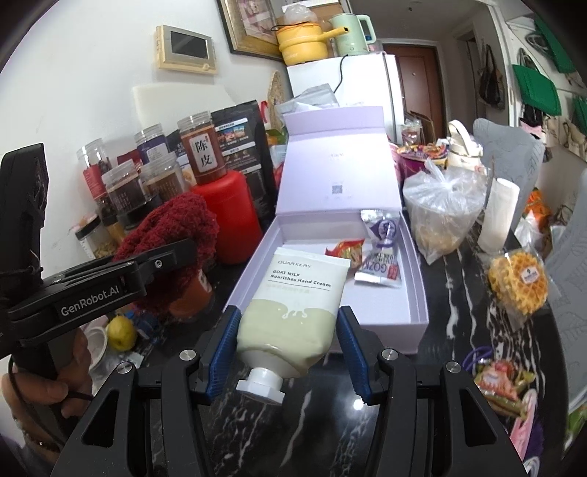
Prompt: In this picture, how far from the camera is point x=327, y=200? [inches] Roughly is fine. Just the number.
Response: 15

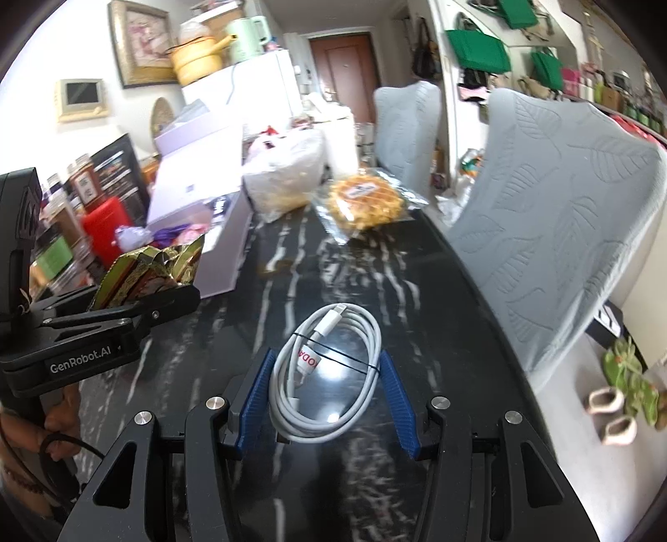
Prompt: In this picture, how far from the camera is point x=502, y=292? [inches] Roughly is fine. Just the number.
Response: 15

